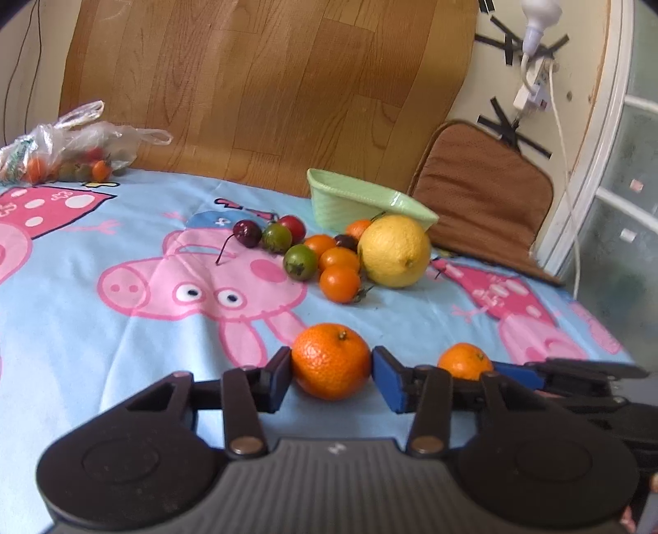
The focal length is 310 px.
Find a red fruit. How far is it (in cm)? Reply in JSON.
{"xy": [295, 226], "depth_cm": 29.6}
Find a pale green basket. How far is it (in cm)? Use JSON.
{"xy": [341, 199], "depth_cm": 34.4}
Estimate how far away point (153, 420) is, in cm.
6.1
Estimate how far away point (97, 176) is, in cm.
31.3
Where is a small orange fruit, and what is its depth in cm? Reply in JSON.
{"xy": [332, 364], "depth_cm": 13.5}
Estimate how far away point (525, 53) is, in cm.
34.7
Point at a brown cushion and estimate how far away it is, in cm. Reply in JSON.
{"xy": [492, 201], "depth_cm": 57.8}
